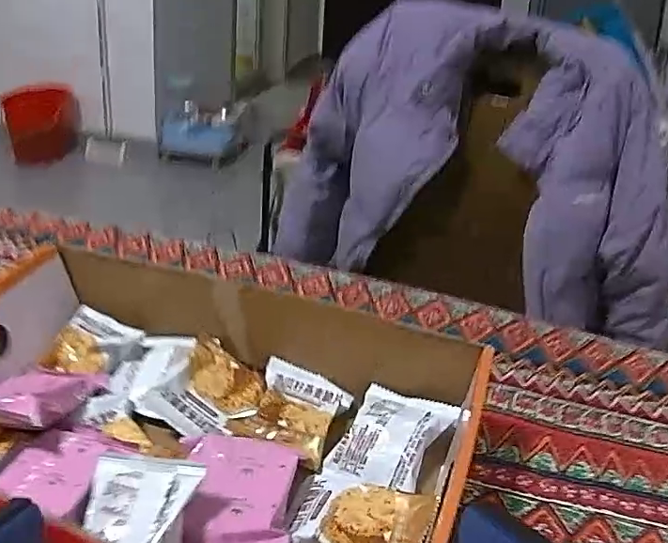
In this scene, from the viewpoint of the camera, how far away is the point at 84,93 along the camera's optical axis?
2.884 metres

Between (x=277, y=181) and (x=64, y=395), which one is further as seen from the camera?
(x=277, y=181)

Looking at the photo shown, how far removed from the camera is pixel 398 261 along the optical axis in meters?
1.256

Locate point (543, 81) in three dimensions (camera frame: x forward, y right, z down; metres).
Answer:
(1.056, 0.337, -0.306)

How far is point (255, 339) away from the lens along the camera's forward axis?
47.9cm

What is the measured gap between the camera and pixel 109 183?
2.671m

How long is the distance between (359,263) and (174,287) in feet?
2.595

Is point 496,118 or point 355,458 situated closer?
point 355,458

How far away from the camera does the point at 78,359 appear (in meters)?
0.448

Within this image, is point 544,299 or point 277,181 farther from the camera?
point 277,181

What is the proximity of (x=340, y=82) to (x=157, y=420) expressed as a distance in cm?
91.5

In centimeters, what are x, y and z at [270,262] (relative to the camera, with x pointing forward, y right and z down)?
(63.7, -5.8, -0.8)

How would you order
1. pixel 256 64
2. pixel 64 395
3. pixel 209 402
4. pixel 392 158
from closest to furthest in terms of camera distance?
pixel 64 395 → pixel 209 402 → pixel 392 158 → pixel 256 64

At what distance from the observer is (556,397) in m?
0.500

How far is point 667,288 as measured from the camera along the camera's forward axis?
110.2cm

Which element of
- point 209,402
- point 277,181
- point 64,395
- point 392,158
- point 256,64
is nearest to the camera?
point 64,395

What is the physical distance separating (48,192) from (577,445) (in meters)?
2.524

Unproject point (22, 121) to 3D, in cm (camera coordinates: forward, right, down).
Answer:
(274.6, -131.5, -67.0)

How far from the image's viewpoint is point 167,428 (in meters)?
0.427

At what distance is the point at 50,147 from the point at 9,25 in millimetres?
639

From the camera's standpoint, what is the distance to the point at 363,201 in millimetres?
1228

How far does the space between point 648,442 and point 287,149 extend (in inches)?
48.26

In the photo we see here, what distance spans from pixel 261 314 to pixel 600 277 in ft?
2.651
